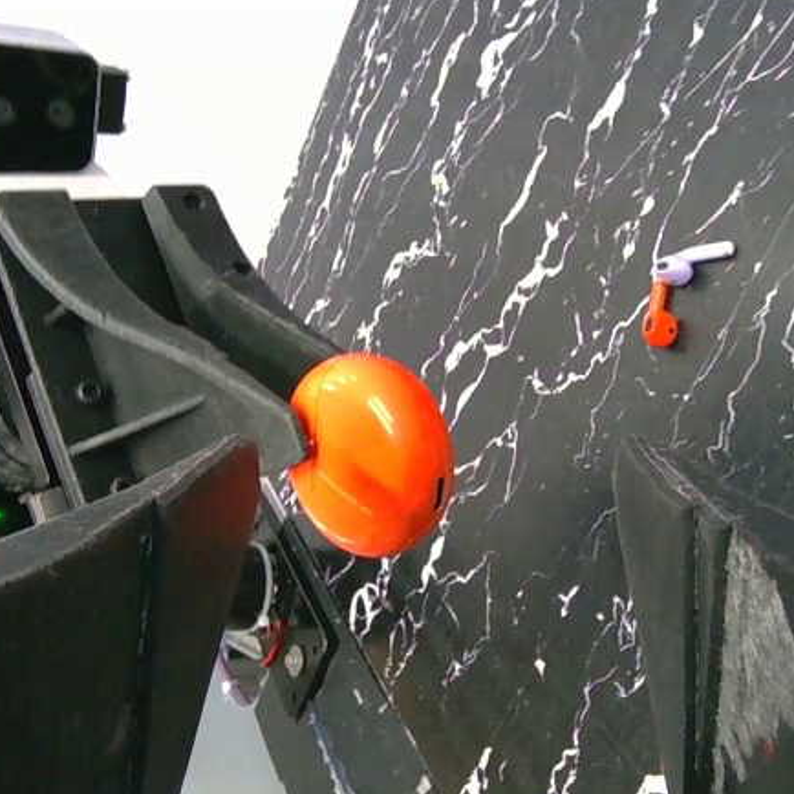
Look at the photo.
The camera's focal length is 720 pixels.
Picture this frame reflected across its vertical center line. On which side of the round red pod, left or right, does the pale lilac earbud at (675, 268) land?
left

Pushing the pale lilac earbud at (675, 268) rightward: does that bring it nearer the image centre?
no

